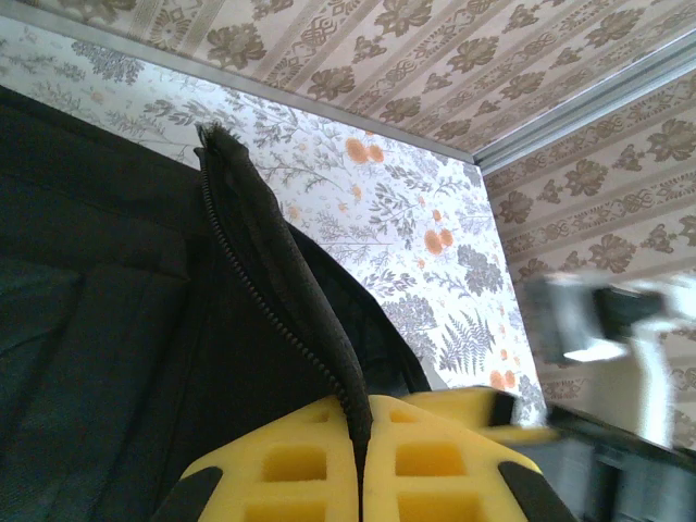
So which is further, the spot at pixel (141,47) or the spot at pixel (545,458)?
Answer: the spot at pixel (141,47)
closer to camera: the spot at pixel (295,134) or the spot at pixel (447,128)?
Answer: the spot at pixel (295,134)
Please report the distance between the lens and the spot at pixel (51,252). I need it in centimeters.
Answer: 26.4 cm
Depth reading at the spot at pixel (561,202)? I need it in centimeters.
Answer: 77.5 cm
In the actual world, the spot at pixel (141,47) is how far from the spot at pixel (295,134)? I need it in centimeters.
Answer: 18.6 cm
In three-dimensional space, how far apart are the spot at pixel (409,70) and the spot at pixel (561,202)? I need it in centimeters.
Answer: 39.6 cm
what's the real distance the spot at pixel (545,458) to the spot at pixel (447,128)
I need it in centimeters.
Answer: 70.6 cm
